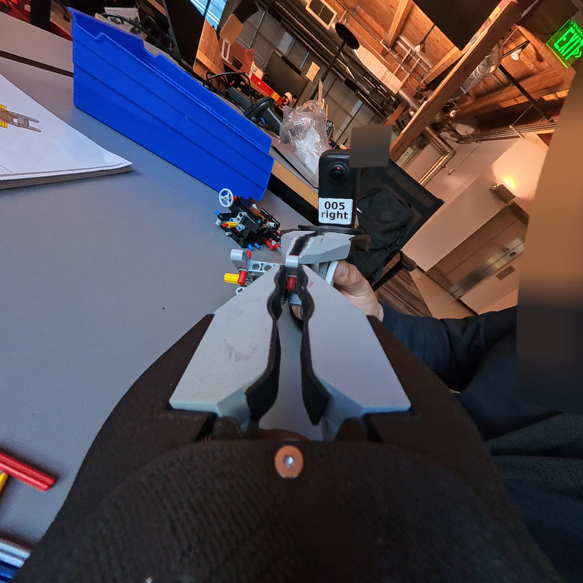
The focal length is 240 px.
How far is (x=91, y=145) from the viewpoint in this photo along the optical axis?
0.956 feet

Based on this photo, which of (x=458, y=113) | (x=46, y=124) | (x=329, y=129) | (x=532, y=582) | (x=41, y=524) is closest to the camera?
(x=532, y=582)

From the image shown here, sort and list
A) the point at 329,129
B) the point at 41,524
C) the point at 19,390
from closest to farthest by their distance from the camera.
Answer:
the point at 41,524 < the point at 19,390 < the point at 329,129

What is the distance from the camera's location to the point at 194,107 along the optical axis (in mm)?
345

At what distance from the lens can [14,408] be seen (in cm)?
11.5

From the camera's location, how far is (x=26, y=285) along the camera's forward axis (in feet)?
0.504

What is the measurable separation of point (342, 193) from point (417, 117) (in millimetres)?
3920

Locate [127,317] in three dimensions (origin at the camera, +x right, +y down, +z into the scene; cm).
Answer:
(-11.9, 1.9, 17.8)

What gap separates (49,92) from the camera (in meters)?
0.329

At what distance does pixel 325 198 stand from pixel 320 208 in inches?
0.46

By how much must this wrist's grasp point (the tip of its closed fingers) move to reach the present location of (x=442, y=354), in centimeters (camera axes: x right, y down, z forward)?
(22.4, 10.8, 21.1)

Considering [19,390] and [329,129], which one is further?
[329,129]

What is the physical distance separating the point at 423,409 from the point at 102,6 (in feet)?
14.660

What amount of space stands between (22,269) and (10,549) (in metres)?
0.147

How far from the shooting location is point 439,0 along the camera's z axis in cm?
264.8

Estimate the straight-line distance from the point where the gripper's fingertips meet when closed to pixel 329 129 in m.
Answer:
2.808

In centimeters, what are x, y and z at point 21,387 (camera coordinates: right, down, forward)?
(-13.4, 4.8, 12.1)

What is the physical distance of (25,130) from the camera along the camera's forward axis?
0.242 m

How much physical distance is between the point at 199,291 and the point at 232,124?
465 mm

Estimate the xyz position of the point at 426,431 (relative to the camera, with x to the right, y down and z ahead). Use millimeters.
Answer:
(32, 34, 59)

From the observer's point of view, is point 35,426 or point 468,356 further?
point 468,356

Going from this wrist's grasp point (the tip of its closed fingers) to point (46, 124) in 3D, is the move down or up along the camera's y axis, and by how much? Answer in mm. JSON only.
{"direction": "up", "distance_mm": 168}

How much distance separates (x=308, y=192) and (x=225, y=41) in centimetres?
340.3

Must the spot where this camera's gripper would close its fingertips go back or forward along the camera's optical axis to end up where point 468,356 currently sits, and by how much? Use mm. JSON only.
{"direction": "forward", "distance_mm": 196}

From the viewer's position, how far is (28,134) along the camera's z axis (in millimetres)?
241

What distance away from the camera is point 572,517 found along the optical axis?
15.9cm

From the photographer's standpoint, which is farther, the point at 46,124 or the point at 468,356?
the point at 468,356
